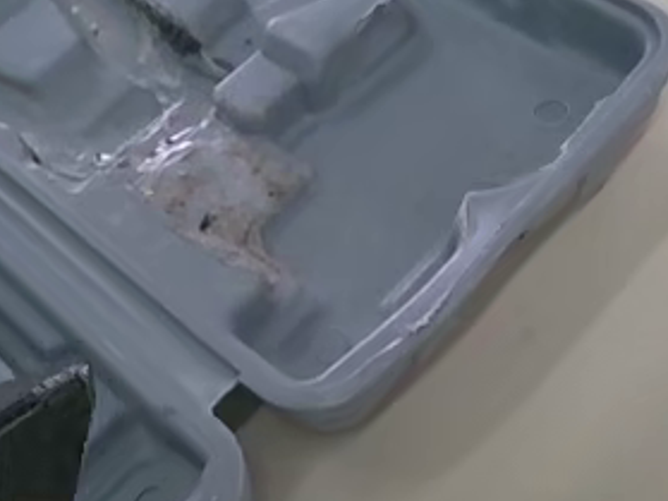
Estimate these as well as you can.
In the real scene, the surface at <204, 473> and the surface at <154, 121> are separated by 0.103 m, point to point.
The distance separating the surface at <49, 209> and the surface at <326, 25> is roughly 0.077 m.
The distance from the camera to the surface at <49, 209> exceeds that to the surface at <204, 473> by 0.047 m.
